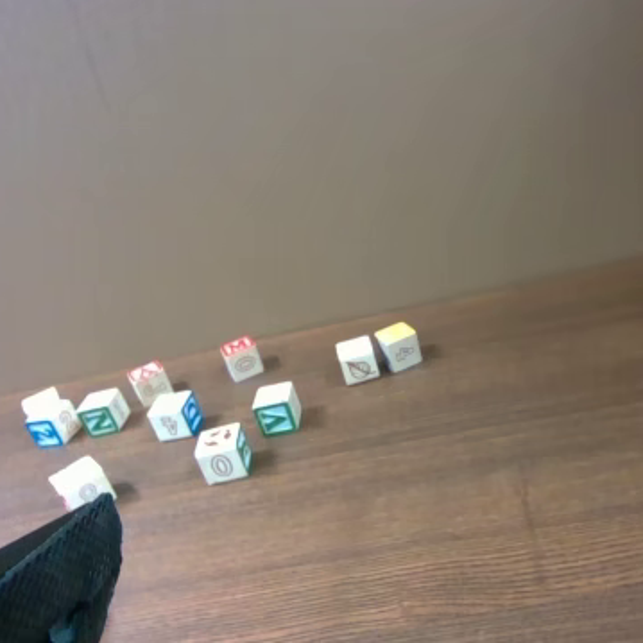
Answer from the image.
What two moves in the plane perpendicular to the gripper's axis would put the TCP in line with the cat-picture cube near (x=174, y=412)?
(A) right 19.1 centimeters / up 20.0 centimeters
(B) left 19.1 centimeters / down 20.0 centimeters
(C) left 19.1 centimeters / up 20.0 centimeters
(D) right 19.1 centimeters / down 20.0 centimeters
B
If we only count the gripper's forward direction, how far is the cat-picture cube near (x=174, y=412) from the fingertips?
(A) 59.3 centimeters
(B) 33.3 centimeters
B
